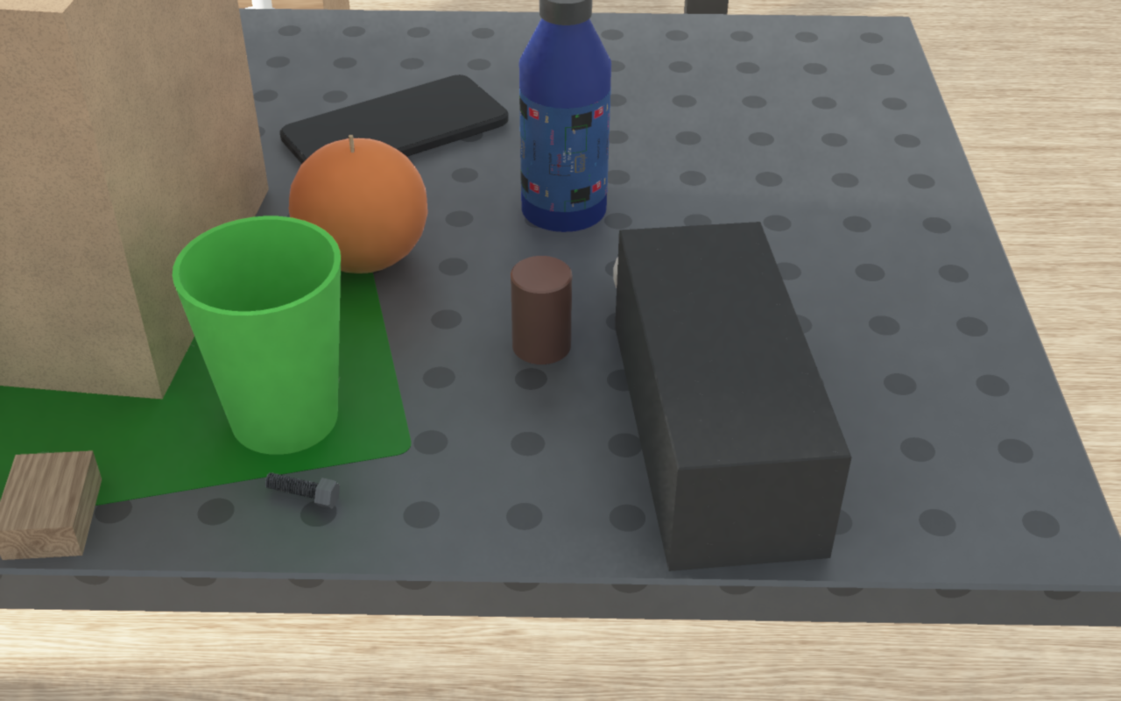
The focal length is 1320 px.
In camera coordinates, the box at pixel (726, 399) has a depth of 59.8 centimetres.
The distance between the lens and the cup at pixel (271, 347) is 60.8 centimetres.
Looking through the camera, the cylinder at pixel (541, 309) is about 69.3 centimetres away.
